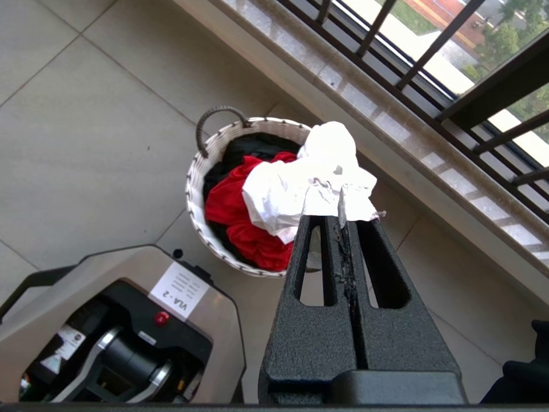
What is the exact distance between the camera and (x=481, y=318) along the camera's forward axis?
3.224 feet

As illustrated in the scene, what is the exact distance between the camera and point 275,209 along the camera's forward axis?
0.611 metres

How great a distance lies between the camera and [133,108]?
3.171 feet

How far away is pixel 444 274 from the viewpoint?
995 mm

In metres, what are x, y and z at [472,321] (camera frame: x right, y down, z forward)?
(0.553, 0.324, 0.982)

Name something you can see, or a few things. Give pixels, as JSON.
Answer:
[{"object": "white T-shirt", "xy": [303, 183]}, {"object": "laundry basket", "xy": [197, 172]}]

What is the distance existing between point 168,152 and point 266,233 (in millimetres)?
422

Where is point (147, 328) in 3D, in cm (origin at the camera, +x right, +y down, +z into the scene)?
(-25.1, 24.5, 75.3)

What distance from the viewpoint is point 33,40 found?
3.201 feet

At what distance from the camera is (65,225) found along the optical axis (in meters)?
0.933

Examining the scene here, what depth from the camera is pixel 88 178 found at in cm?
94.5

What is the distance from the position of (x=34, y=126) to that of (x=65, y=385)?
615 mm

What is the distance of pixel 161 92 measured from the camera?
3.194 ft

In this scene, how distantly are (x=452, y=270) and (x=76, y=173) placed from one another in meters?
1.020

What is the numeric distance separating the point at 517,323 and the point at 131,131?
1.170 metres
